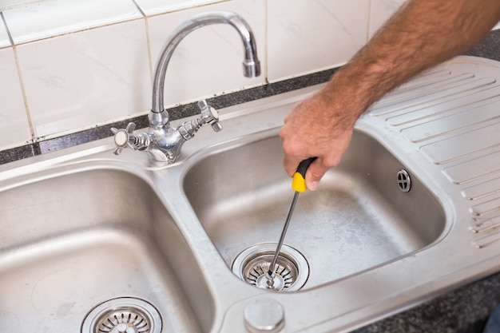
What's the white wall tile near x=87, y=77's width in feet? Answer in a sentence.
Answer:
The white wall tile near x=87, y=77 has a width of 0.6 ft.
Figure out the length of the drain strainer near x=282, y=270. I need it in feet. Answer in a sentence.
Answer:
Physically, the drain strainer near x=282, y=270 is about 0.4 ft in length.
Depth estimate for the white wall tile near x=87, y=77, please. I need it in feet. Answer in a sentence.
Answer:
From the lens, the white wall tile near x=87, y=77 is about 5.0 ft away.
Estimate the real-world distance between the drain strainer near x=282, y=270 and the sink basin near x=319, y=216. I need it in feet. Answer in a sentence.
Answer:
The actual distance between the drain strainer near x=282, y=270 and the sink basin near x=319, y=216 is close to 0.4 ft.
